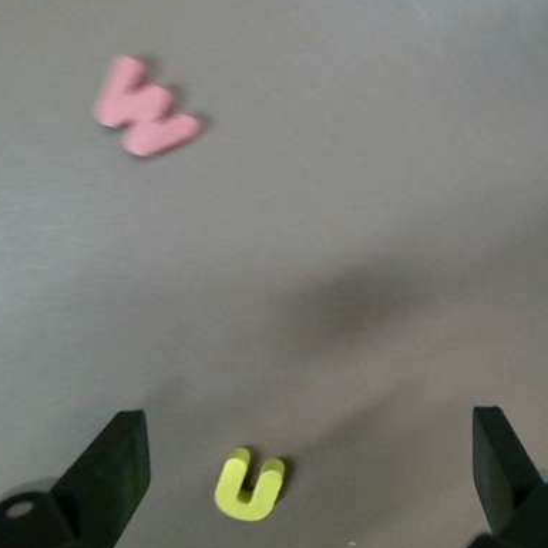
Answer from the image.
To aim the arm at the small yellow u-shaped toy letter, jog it 1.0 inches left and 2.3 inches down.
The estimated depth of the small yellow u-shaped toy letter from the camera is 8.4 inches.
